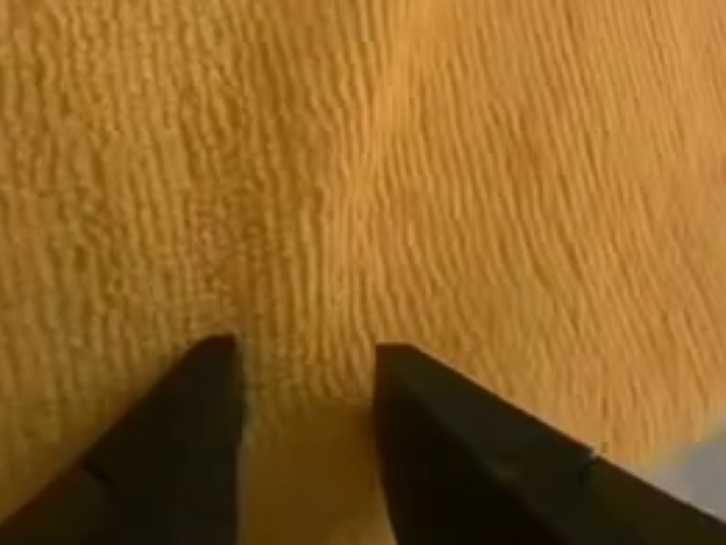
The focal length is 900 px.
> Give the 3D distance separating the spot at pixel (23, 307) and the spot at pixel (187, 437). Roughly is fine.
3 centimeters
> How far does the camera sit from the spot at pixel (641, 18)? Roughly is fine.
14 centimeters
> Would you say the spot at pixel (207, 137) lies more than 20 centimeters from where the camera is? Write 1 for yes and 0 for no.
0
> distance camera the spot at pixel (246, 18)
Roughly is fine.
11 centimeters
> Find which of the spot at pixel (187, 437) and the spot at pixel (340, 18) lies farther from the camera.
the spot at pixel (340, 18)
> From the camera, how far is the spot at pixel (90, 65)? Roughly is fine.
10 centimeters
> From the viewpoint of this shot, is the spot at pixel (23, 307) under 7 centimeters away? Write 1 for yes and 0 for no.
0
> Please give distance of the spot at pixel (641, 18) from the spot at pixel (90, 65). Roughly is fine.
9 centimeters
